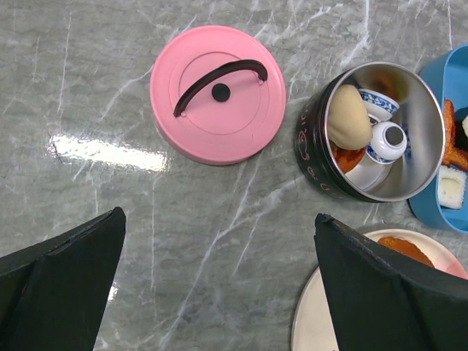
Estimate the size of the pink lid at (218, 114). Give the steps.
Physical size ≈ 12.2 cm
Endpoints: (218, 26), (218, 164)
Size in the image = 164 − 26 = 138 px
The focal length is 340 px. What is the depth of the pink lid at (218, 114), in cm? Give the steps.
Depth = focal length × physical size ÷ size in the image = 340 × 12.2 ÷ 138 = 30.1 cm
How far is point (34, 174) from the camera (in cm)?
27.2
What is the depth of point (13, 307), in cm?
7.5
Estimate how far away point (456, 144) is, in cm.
35.0
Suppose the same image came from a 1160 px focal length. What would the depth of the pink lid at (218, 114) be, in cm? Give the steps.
Depth = focal length × physical size ÷ size in the image = 1160 × 12.2 ÷ 138 = 102.6 cm
